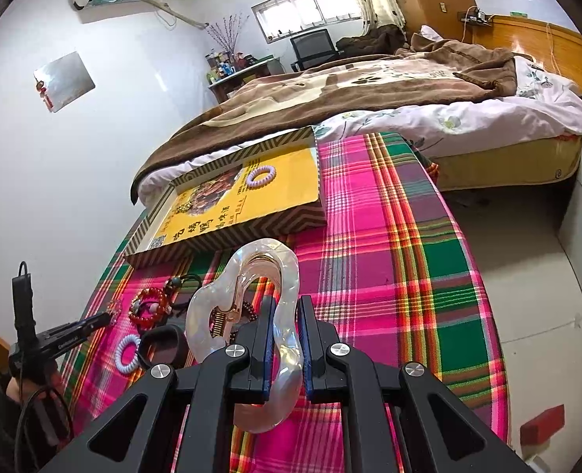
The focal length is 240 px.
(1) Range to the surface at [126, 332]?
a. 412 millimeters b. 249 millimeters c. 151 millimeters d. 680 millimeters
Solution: b.
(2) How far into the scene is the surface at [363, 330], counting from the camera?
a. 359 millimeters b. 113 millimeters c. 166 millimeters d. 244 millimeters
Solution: c.
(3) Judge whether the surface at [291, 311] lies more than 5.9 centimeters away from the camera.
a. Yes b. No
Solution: a.
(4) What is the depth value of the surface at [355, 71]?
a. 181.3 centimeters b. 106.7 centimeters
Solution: b.
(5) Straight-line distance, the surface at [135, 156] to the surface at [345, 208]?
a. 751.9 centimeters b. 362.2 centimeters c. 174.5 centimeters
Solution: c.
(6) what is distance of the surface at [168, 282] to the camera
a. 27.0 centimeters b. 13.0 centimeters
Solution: a.
